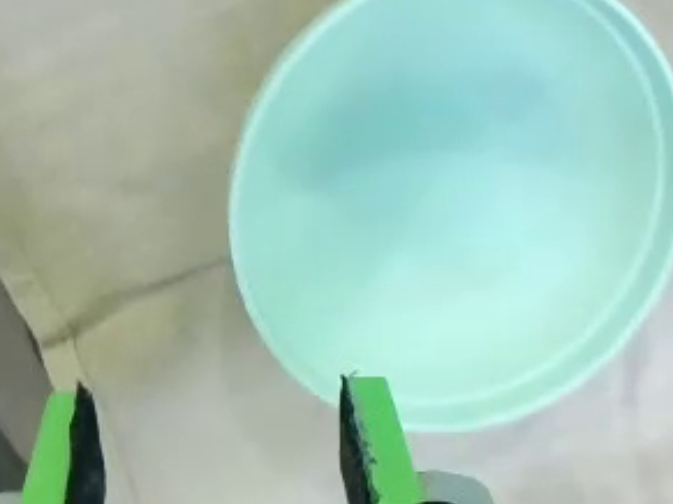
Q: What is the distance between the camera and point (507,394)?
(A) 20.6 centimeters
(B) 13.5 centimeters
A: (A)
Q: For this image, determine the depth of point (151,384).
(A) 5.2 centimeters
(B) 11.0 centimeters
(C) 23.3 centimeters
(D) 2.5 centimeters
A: (C)
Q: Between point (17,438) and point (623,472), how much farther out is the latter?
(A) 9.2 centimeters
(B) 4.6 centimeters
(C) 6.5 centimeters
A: (C)
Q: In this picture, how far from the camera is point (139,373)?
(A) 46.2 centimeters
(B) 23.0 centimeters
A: (B)
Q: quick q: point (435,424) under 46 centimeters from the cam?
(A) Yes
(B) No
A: (A)
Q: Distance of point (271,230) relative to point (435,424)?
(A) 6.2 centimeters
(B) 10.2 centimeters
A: (A)
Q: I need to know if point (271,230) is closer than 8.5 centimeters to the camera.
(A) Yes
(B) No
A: (B)
